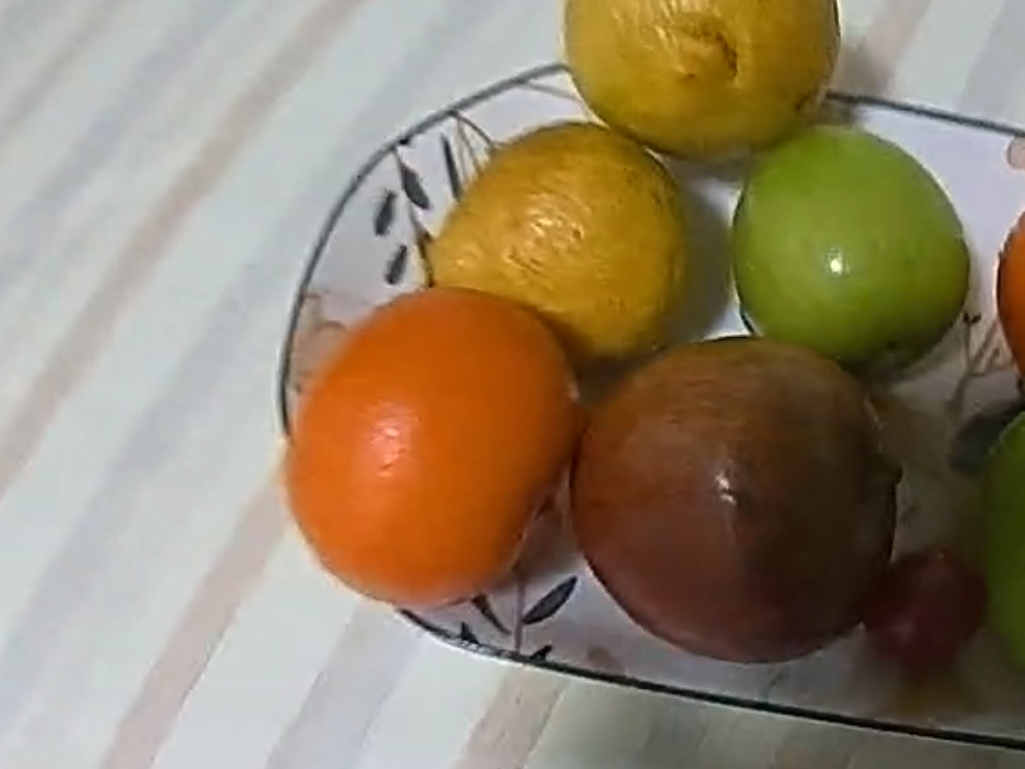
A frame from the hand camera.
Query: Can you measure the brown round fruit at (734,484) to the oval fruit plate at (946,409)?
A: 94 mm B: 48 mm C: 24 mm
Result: A
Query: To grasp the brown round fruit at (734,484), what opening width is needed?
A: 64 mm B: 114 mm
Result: A
